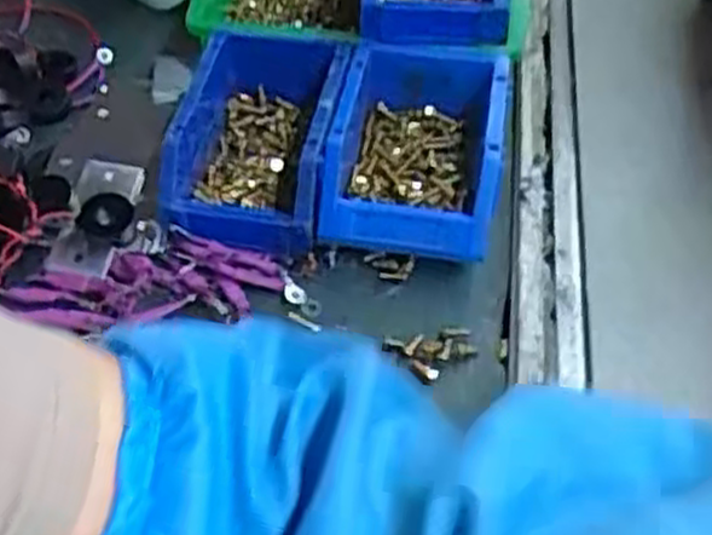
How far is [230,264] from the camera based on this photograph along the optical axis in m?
0.600

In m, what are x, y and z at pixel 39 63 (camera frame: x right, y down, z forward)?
(-0.261, -0.168, 0.760)

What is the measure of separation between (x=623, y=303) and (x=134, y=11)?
476 mm

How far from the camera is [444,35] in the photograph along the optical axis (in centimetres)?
66.7

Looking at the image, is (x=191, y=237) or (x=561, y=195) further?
(x=561, y=195)

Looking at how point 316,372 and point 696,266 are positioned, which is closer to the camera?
point 316,372

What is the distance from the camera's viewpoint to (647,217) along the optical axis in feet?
2.606

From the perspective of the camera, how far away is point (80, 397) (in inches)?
9.94

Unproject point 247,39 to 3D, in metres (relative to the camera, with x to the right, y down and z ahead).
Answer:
(-0.080, -0.167, 0.690)

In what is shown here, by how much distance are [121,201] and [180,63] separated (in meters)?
0.195

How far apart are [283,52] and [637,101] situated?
0.960 feet

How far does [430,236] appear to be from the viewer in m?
0.596

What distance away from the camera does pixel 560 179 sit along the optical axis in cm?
72.6

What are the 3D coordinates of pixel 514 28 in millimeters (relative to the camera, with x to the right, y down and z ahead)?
(137, -208, 842)

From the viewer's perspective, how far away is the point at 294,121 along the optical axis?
68.5cm

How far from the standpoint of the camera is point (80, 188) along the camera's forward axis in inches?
24.31

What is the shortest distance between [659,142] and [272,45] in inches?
12.68

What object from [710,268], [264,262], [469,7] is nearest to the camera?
[264,262]

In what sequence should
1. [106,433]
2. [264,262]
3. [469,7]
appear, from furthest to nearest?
[469,7] → [264,262] → [106,433]

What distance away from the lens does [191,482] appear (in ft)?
0.840

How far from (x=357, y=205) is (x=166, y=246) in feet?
0.416

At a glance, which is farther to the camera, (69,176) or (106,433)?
(69,176)

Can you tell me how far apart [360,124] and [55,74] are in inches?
10.33
